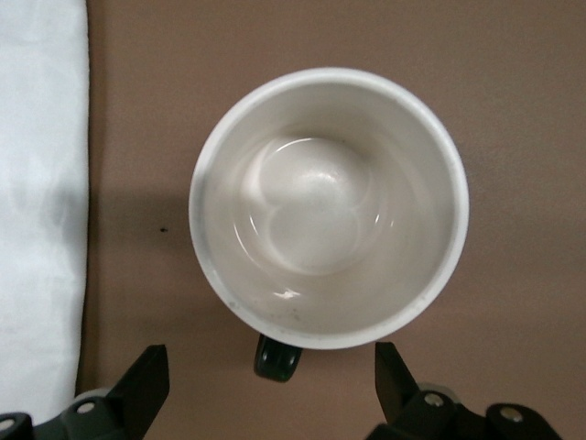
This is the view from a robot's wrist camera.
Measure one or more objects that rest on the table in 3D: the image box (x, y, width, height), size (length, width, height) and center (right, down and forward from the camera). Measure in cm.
white mug: [189, 68, 280, 281], [9.2, 9.1, 9.0], [1.3, -0.5, 16.1] cm

